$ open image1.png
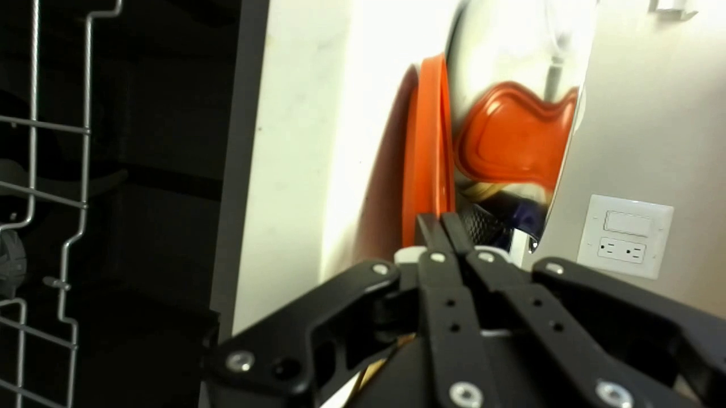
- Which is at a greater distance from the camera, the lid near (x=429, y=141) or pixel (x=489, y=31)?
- pixel (x=489, y=31)
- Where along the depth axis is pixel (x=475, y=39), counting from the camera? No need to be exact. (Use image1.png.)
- 30 cm
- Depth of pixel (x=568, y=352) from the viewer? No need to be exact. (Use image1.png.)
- 8 cm
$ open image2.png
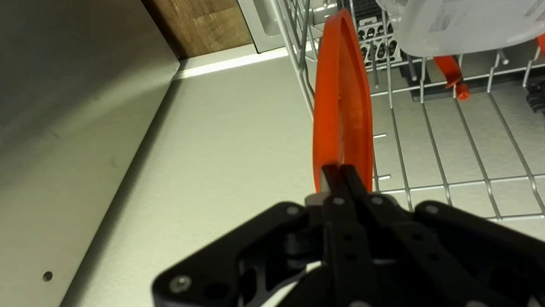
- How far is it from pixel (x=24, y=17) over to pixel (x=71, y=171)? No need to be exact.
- 26 cm
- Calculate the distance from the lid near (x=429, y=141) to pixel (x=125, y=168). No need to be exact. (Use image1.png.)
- 95 cm
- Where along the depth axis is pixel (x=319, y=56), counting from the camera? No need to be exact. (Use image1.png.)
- 17 cm
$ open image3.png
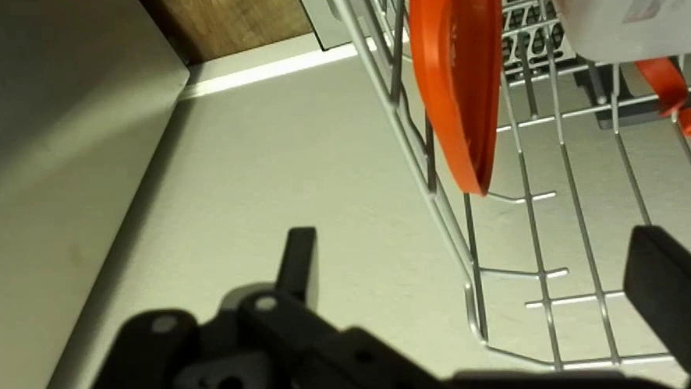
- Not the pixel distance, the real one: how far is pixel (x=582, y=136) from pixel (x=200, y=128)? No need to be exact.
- 63 cm
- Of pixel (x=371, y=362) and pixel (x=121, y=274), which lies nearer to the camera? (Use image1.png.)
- pixel (x=371, y=362)
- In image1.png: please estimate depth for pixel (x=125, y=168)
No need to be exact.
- 95 cm
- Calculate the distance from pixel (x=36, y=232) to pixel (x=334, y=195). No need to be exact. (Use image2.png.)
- 56 cm
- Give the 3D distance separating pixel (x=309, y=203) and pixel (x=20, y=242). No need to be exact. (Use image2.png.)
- 53 cm
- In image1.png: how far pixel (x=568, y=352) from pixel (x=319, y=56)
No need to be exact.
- 13 cm
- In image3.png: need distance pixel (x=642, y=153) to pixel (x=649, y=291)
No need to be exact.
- 31 cm
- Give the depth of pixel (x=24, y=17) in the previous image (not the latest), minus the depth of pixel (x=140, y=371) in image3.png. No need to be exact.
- 46 cm
